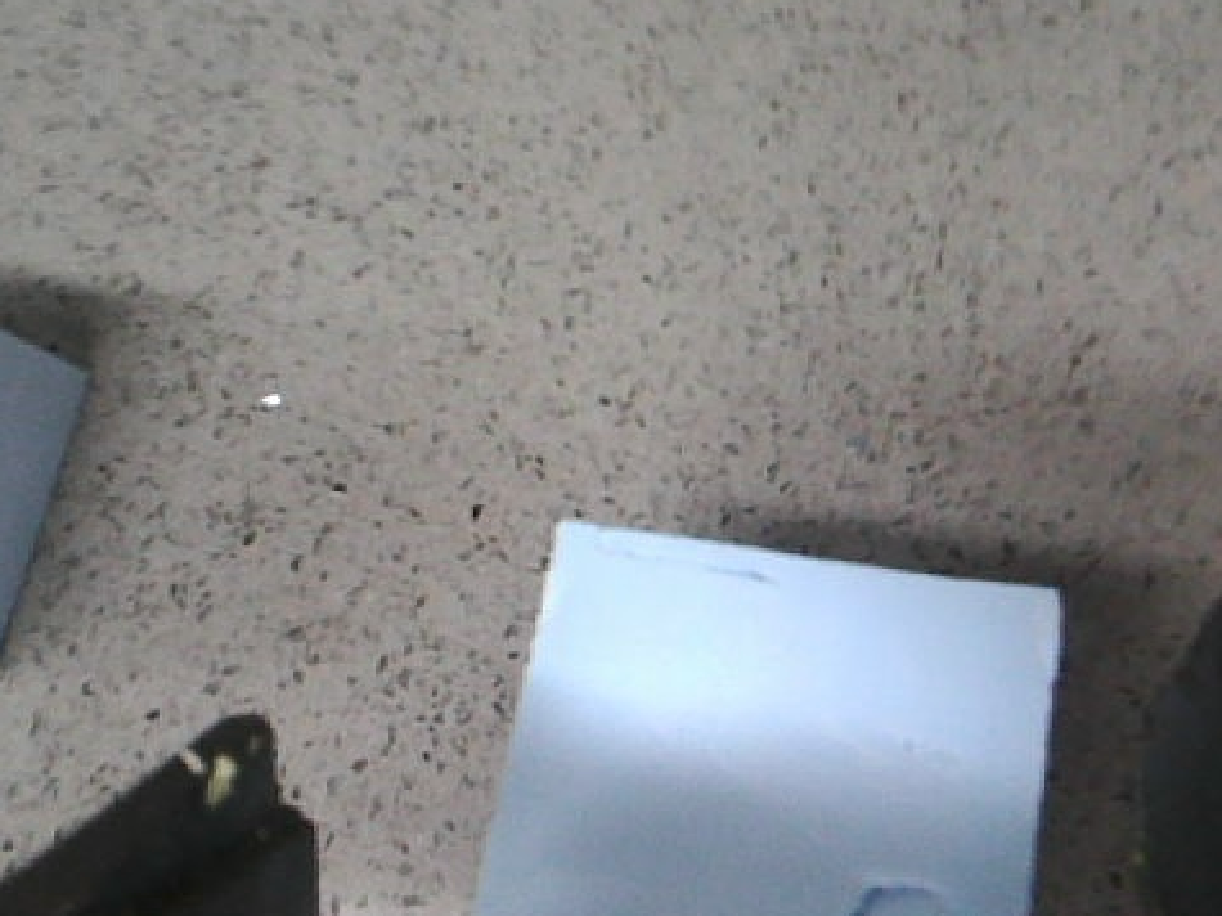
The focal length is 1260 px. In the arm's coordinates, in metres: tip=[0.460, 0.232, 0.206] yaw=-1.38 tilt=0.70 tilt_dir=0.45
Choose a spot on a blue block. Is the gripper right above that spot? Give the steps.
Blue block: pixel (757, 873)
Going straight down, the gripper lands at: (772, 808)
Error right in the picture ≈ -0.001 m
Error up in the picture ≈ -0.007 m
Picture right, in the arm's axes = (cos(yaw), sin(yaw)) = (cos(-1.38), sin(-1.38)) = (0.190, -0.982)
Picture up, in the arm's axes = (-sin(yaw), cos(yaw)) = (0.982, 0.190)
Move = error right × picture right + error up × picture up = -0.001 × (0.190, -0.982) + (-0.007) × (0.982, 0.190) = (-0.007, 0.000) m
Goal = tip + move = (0.460, 0.232) + (-0.007, 0.000) = (0.453, 0.232) m
Length of the move = √((-0.007)² + 0.000²) = 0.007 m
Lined up (within 0.02 m)? 0.007 < 0.02, so yes
